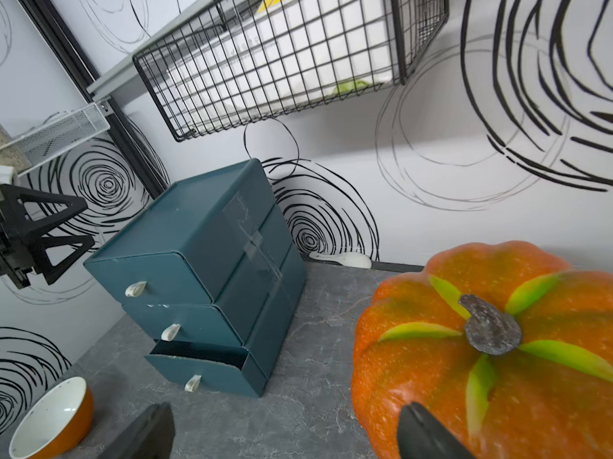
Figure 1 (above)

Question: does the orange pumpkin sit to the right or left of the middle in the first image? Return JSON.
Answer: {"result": "right"}

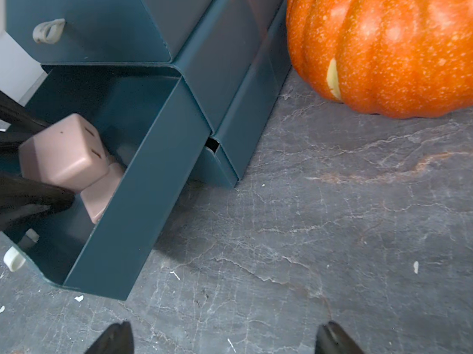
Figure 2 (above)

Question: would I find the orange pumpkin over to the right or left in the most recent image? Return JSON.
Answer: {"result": "right"}

